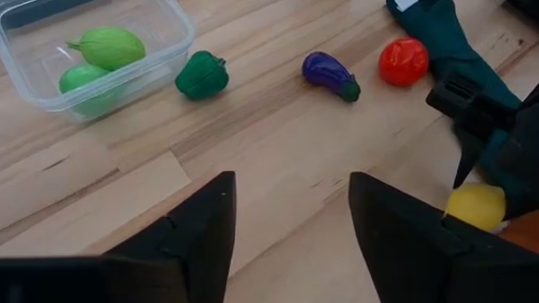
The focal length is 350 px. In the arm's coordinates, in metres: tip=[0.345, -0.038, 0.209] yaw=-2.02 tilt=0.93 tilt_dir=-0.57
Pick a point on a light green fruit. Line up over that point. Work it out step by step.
Light green fruit: at (110, 47)
Spot straight below the gripper: (234, 292)
Error right in the picture ~ -0.145 m
Error up in the picture ~ 0.223 m
Picture right, in the arm's axes = (cos(yaw), sin(yaw)) = (cos(-2.02), sin(-2.02)) = (-0.434, -0.901)
Picture up, in the arm's axes = (-sin(yaw), cos(yaw)) = (0.901, -0.434)
Move = error right * picture right + error up * picture up = -0.145 * (-0.434, -0.901) + 0.223 * (0.901, -0.434) = (0.264, 0.034) m
Target = tip + move = (0.345, -0.038) + (0.264, 0.034) = (0.609, -0.004) m
Length of the move = sqrt(0.264**2 + 0.034**2) = 0.266 m
Lined up to begin with (within 0.02 m)? 0.266 >= 0.02, so no
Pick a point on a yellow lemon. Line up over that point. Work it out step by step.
Yellow lemon: at (488, 198)
Spot straight below the gripper: (234, 292)
Error right in the picture ~ 0.221 m
Error up in the picture ~ 0.074 m
Picture right, in the arm's axes = (cos(yaw), sin(yaw)) = (cos(-2.02), sin(-2.02)) = (-0.434, -0.901)
Picture up, in the arm's axes = (-sin(yaw), cos(yaw)) = (0.901, -0.434)
Move = error right * picture right + error up * picture up = 0.221 * (-0.434, -0.901) + 0.074 * (0.901, -0.434) = (-0.029, -0.231) m
Target = tip + move = (0.345, -0.038) + (-0.029, -0.231) = (0.316, -0.269) m
Length of the move = sqrt((-0.029)**2 + (-0.231)**2) = 0.233 m
Lined up to begin with (within 0.02 m)? 0.233 >= 0.02, so no
